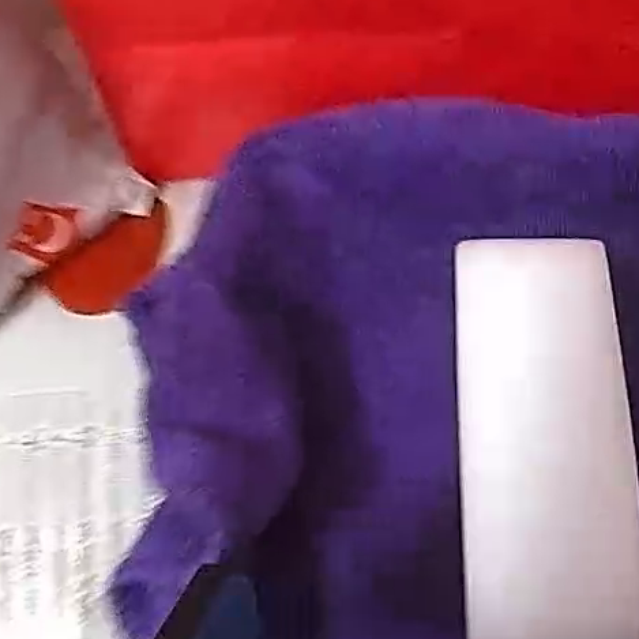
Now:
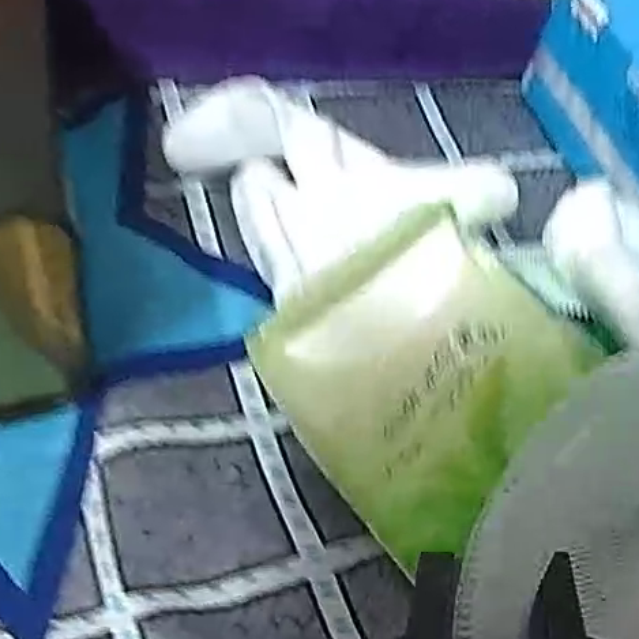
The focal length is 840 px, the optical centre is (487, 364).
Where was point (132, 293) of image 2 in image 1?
out of view
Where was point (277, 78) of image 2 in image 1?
out of view
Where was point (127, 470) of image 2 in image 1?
out of view
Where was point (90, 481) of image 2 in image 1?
out of view
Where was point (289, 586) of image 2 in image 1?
out of view
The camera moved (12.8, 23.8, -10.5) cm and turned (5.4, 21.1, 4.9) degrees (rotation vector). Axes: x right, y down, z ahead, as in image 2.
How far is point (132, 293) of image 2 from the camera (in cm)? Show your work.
In image 1: out of view, so can't triangulate
Estimated depth ~ 19.2 cm
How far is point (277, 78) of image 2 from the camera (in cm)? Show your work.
In image 1: out of view, so can't triangulate
Estimated depth ~ 25.2 cm
